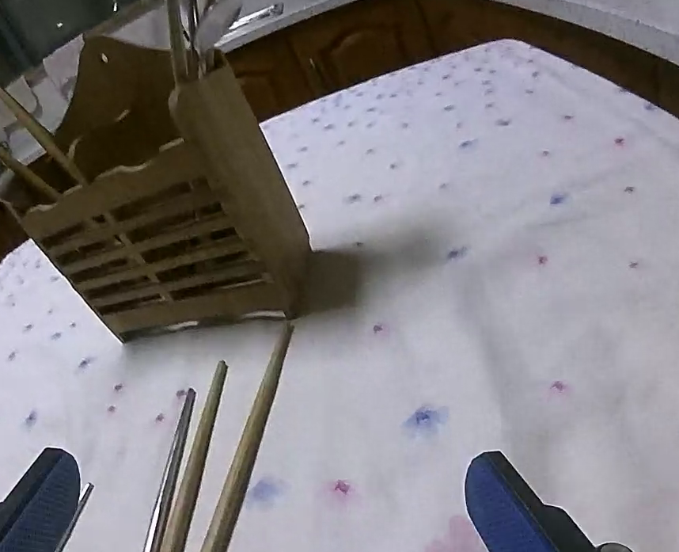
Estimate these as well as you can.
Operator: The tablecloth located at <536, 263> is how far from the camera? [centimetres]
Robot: 23.1 cm
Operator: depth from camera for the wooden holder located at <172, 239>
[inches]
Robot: 9.7 in
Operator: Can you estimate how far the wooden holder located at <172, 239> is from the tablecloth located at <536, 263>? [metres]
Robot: 0.187 m
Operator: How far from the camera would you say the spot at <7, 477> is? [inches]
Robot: 9.4 in
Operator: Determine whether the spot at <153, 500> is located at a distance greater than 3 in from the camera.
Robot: yes
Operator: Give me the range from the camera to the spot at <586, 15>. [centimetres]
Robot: 40.4 cm
